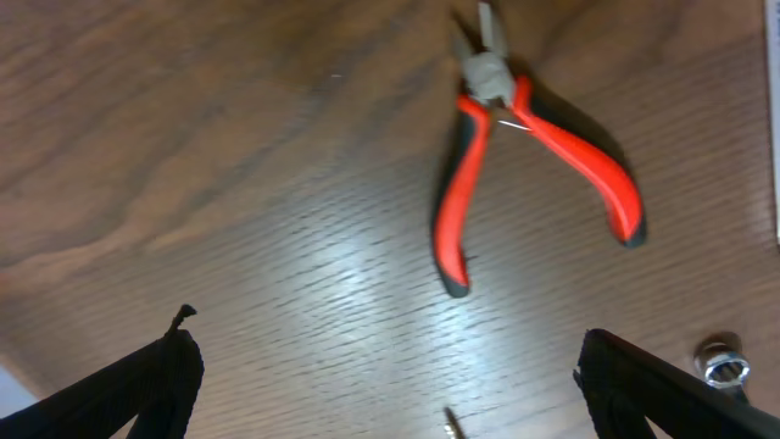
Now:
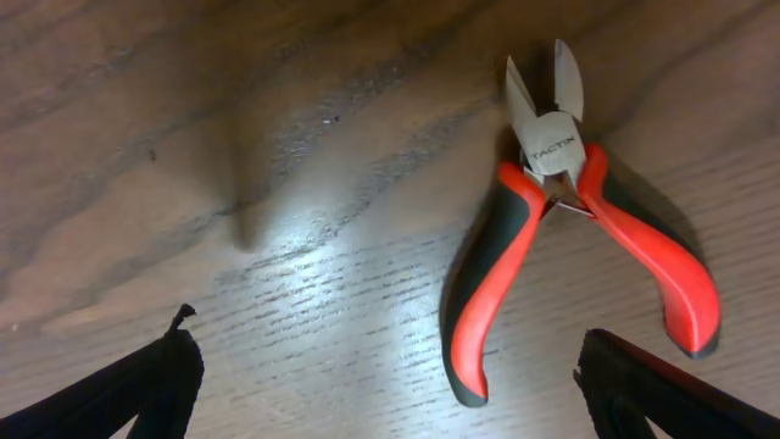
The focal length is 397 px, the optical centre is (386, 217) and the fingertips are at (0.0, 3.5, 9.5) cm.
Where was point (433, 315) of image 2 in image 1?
[424, 227]
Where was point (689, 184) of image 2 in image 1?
[604, 105]
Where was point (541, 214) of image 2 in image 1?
[489, 129]
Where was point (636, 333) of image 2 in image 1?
[588, 236]
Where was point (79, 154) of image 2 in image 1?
[176, 111]
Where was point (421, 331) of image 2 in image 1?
[416, 240]
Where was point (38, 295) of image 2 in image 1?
[143, 221]
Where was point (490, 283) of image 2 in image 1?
[457, 186]
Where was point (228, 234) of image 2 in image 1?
[272, 165]
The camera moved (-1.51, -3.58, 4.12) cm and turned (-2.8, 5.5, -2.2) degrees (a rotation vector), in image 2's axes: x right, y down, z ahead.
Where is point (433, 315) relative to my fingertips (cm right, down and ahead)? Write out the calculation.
Match in image 1: (424, 227)
Lens distortion: small
With the camera's turn undone = (424, 227) rotated by (2.8, -5.5, 2.2) degrees = (386, 208)
Disparity in y = 208 - 315 = -107 px
Pixels from centre = 208 - 217 = -9 px
Depth = (focal length * move down - pixels from centre * move ahead) / disparity = (397 * (-3.58) - (-9) * 4.12) / (-107) = (-1421.26 - (-37.08)) / (-107) = -1384.18 / (-107) = 12.9 cm
Right of the camera = (x - centre x) * depth / focal length = (433 - 386) * 12.9 / 397 = 1.5 cm
Down from the camera = (y - centre y) * depth / focal length = (315 - 217) * 12.9 / 397 = 3.2 cm
From the fingertips = (right, down, depth) - fingertips = (1.5, 3.2, 12.9) - (0.0, 3.5, 9.5) = (1.5, -0.3, 3.4) cm
Between the fingers? no
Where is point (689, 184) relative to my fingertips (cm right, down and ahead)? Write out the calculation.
Match in image 1: (604, 105)
Lens distortion: small
With the camera's turn undone = (604, 105) rotated by (2.8, -5.5, 2.2) degrees = (564, 97)
Disparity in x = 564 - 689 = -125 px
Pixels from centre = 564 - 386 = 178 px
Depth = (focal length * move right - pixels from centre * move ahead) / disparity = (397 * (-1.51) - 178 * 4.12) / (-125) = (-599.47 - 733.36) / (-125) = -1332.83 / (-125) = 10.7 cm
Right of the camera = (x - centre x) * depth / focal length = (689 - 386) * 10.7 / 397 = 8.2 cm
Down from the camera = (y - centre y) * depth / focal length = (184 - 217) * 10.7 / 397 = -0.9 cm
From the fingertips = (right, down, depth) - fingertips = (8.2, -0.9, 10.7) - (0.0, 3.5, 9.5) = (8.2, -4.4, 1.2) cm
Between the fingers? no
